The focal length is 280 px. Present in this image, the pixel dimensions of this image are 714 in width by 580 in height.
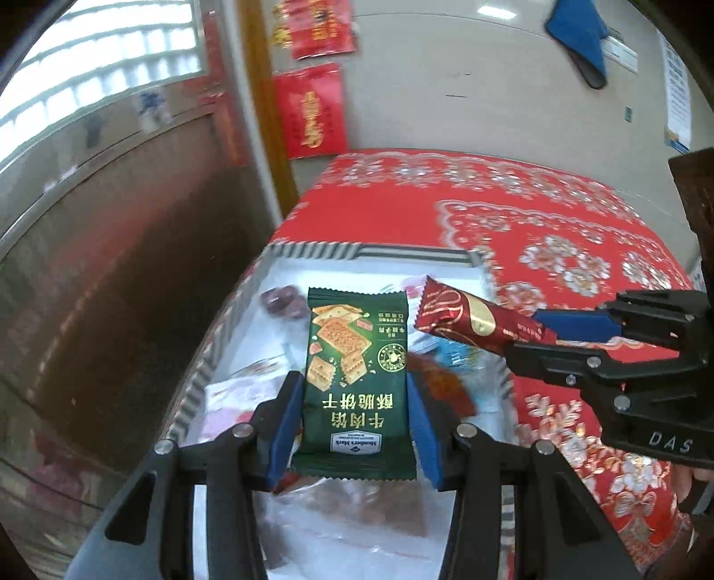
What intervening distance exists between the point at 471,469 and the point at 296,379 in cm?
7.7

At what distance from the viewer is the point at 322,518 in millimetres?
136

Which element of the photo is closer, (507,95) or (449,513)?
(449,513)

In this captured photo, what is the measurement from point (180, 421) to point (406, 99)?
2.455 feet

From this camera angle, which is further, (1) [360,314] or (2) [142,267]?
(2) [142,267]

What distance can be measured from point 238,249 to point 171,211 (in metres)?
0.24

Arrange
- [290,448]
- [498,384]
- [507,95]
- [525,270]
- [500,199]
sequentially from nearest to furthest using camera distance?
[290,448], [498,384], [525,270], [500,199], [507,95]

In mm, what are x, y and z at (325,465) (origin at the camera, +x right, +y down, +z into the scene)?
(-11, 65, 98)

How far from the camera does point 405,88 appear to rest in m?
0.51

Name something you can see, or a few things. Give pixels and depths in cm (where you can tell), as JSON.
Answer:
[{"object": "dark red Golden Crown packet", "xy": [464, 319], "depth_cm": 12.7}, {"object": "dark wooden door", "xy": [112, 268]}, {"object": "clear bag", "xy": [357, 504]}, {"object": "green biscuit packet", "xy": [357, 379], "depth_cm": 11.8}]

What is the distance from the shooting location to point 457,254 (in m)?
0.25

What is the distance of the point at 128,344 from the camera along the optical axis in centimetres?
32.3

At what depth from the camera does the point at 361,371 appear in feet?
0.39

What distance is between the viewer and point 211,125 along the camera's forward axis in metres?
0.43

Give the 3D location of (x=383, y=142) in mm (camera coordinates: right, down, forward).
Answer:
(80, -433, 622)

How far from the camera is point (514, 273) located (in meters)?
0.27

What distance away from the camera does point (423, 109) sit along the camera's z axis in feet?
1.76

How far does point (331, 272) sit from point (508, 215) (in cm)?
29.6
